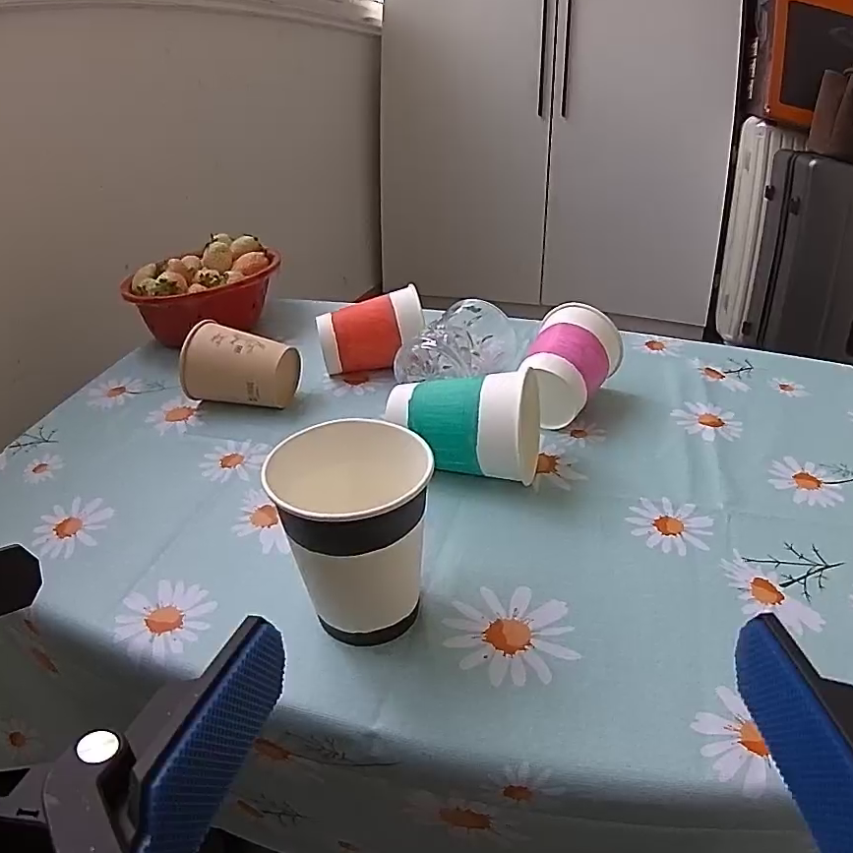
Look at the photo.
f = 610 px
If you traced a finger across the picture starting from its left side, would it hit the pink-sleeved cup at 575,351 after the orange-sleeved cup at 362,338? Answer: yes
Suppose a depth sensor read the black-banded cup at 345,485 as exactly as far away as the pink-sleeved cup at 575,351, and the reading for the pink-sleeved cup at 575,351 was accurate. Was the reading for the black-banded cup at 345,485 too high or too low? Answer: too high
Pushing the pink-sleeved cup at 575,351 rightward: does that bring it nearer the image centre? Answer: no
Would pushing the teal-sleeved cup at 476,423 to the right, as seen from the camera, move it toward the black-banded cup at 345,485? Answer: no
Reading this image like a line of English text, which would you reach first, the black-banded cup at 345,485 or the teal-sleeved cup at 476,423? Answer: the black-banded cup
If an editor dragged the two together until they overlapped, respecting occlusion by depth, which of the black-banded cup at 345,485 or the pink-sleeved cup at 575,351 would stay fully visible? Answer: the black-banded cup
